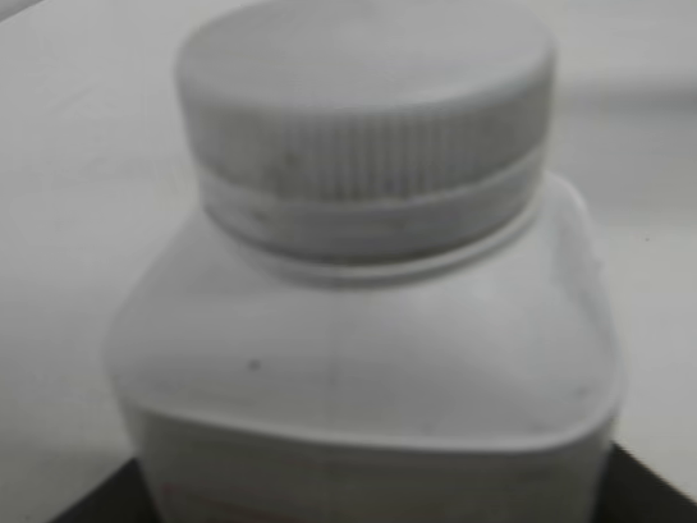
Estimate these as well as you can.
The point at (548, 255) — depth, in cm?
It's roughly 21.5 cm from the lens.
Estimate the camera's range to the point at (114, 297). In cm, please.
Looks like 21.5 cm.
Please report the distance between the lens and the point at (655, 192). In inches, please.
Estimated at 9.4 in.
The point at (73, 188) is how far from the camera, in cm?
Looks like 27.7 cm.
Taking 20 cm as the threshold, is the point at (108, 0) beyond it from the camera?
Yes.
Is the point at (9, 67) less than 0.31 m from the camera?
No.
